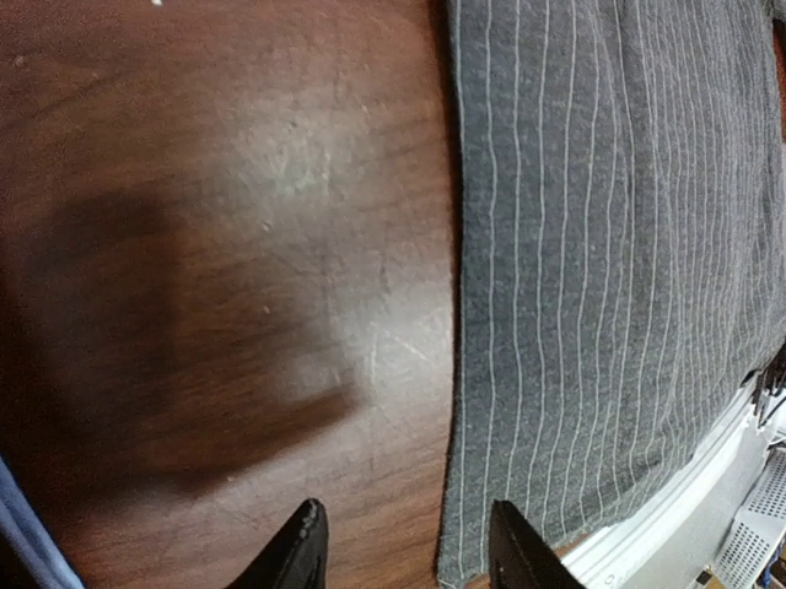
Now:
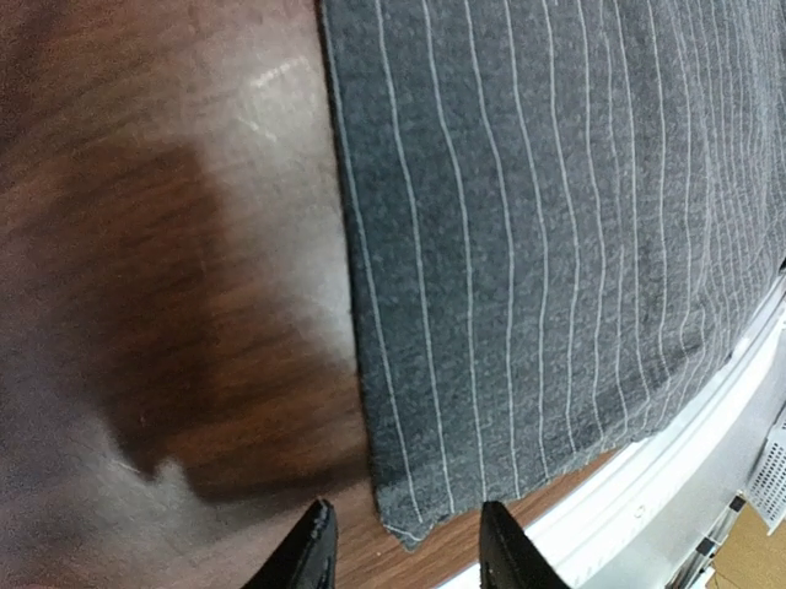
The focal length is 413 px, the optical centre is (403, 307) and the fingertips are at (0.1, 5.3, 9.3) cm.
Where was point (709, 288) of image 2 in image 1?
[671, 419]
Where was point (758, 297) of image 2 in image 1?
[714, 415]
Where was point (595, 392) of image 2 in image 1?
[581, 494]
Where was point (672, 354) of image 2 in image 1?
[638, 467]
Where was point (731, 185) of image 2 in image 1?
[699, 336]
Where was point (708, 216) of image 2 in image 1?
[676, 368]
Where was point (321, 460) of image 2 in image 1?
[407, 538]
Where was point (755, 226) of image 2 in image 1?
[717, 363]
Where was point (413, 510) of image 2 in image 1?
[458, 570]
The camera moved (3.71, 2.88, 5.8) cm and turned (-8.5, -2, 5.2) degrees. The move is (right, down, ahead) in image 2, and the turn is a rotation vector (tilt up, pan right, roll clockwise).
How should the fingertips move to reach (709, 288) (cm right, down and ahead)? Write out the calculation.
In image 1: (671, 419)
Lens distortion: too large to triangulate
Depth by eye: about 14.7 cm
Right of the camera: about 13.4 cm
Down from the camera: about -0.8 cm
Offset = (right, down, depth) - fingertips = (13.4, -0.8, 14.7) - (0.1, 5.3, 9.3) = (13.3, -6.1, 5.4) cm
Would the fingertips close on that exact spot? no
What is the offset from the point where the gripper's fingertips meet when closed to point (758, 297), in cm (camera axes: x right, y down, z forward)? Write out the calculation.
In image 1: (714, 415)
Lens distortion: too large to triangulate
Depth by eye: about 17.5 cm
Right of the camera: about 20.2 cm
Down from the camera: about -0.5 cm
Offset = (right, down, depth) - fingertips = (20.2, -0.5, 17.5) - (0.1, 5.3, 9.3) = (20.1, -5.8, 8.2) cm
Would the fingertips close on that exact spot? no
